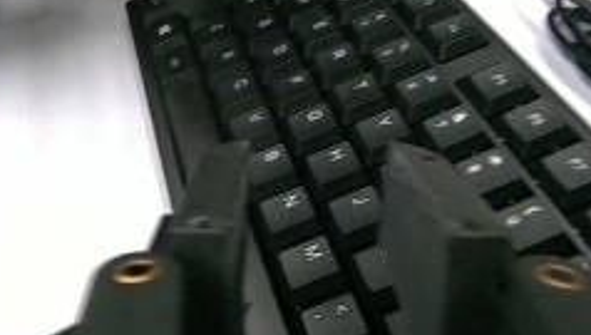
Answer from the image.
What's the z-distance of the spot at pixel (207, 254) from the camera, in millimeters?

70 mm

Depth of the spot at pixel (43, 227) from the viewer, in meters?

0.203 m

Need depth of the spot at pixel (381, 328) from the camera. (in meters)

0.142 m

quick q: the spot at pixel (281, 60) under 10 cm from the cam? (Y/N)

N

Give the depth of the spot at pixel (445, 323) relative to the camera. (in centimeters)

7.3 cm

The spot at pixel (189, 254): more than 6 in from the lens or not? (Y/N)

N

